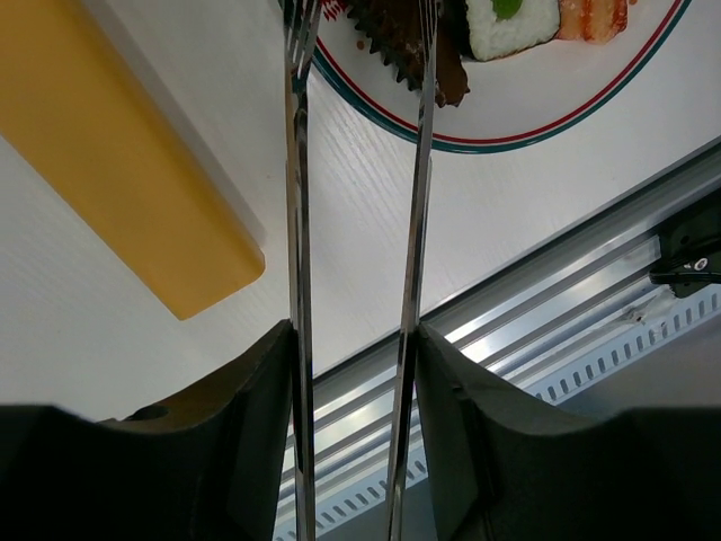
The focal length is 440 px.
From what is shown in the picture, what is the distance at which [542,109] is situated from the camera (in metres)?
0.214

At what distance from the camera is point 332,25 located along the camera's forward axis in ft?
0.584

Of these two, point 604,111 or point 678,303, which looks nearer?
point 604,111

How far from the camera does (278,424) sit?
4.36 inches

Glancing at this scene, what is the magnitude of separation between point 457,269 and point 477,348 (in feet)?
0.229

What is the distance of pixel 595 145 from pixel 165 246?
0.236m

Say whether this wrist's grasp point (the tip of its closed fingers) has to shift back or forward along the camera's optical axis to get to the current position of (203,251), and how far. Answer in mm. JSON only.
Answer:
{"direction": "forward", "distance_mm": 50}

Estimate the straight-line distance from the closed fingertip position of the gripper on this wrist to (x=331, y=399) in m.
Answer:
0.164

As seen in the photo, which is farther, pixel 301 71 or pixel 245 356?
pixel 301 71

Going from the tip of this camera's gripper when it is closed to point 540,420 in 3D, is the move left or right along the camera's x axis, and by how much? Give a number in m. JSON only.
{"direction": "right", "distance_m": 0.029}

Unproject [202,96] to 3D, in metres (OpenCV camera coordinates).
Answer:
(-0.070, -0.078, 0.192)

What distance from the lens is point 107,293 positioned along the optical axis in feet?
0.736

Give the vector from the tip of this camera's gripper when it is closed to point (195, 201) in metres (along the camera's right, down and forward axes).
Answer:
(-0.070, -0.051, 0.040)

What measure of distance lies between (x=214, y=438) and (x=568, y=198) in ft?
0.844

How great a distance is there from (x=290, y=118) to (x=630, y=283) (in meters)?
0.261

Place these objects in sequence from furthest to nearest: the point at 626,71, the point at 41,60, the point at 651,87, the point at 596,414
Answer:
the point at 596,414 > the point at 651,87 > the point at 626,71 > the point at 41,60

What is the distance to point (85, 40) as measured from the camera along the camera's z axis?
15.5 cm

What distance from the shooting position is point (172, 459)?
4.9 cm

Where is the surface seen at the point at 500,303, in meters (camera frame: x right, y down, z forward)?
(0.092, 0.019, 0.293)

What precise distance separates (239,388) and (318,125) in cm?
15.4

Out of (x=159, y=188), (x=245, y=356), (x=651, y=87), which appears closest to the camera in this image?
(x=245, y=356)

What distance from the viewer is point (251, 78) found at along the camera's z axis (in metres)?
0.193

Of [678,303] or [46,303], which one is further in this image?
[678,303]

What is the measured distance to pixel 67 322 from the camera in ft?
0.745

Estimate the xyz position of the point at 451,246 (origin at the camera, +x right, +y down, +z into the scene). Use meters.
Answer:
(0.053, -0.017, 0.260)

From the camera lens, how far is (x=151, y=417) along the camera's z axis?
0.226ft

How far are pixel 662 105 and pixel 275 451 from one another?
276 millimetres
